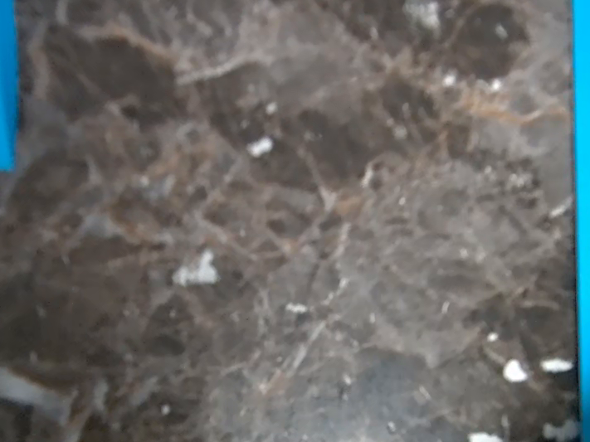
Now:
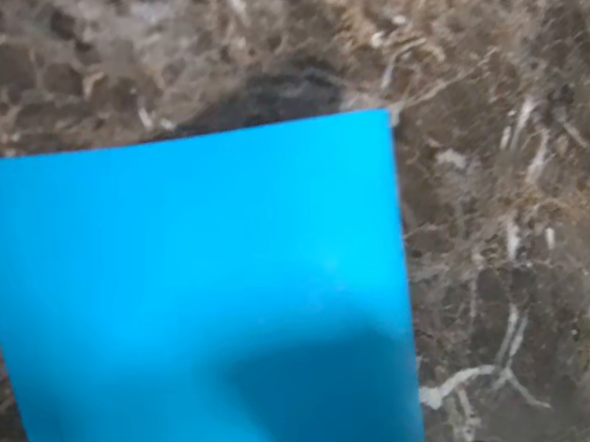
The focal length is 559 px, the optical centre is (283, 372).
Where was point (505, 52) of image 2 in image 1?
out of view
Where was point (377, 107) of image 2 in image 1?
out of view
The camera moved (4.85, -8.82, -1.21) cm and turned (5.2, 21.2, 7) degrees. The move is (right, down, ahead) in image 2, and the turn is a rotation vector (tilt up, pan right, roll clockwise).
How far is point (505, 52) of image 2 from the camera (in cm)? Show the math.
Same point in image 1: out of view, so can't triangulate
Estimated depth: about 20.3 cm
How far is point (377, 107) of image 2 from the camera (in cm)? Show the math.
Same point in image 1: out of view, so can't triangulate
Estimated depth: about 16.3 cm
